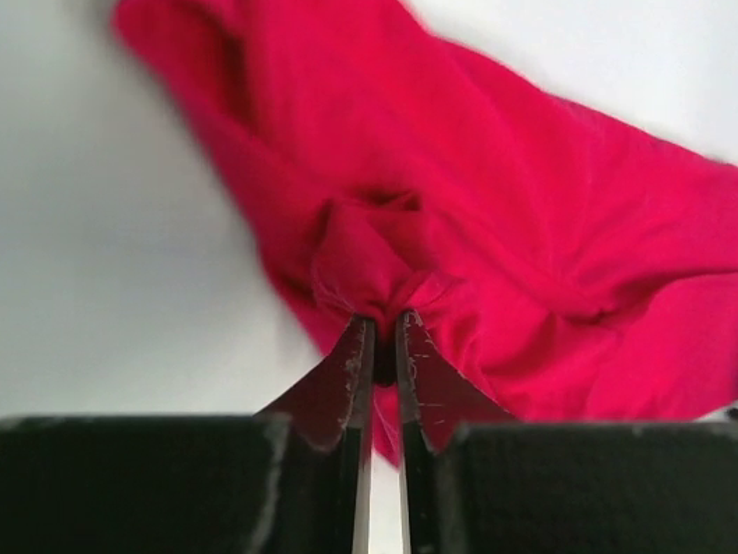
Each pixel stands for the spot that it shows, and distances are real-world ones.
Input: Can you measure pixel [674, 353] to pixel [126, 64]?
Output: approx 0.386 m
Input: Measure how far pixel [62, 31] and pixel [646, 35] are from each other.
Output: My estimate is 0.290 m.
Input: which one is more distant pixel [102, 150] or pixel [646, 35]
Output: Pixel [646, 35] sits farther back.
Input: Camera distance of pixel [667, 163]?
Output: Depth: 0.326 m.
